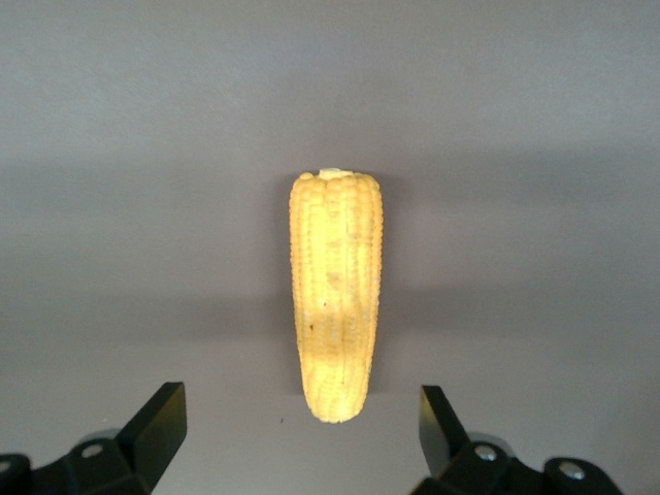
[INFO] real distance the spot at pixel [638, 47] to the corn at [336, 293]: 0.208 m.
[INFO] the corn at [336, 293] depth: 0.211 m.
[INFO] the spot at pixel [284, 347] depth from viewpoint: 0.273 m.
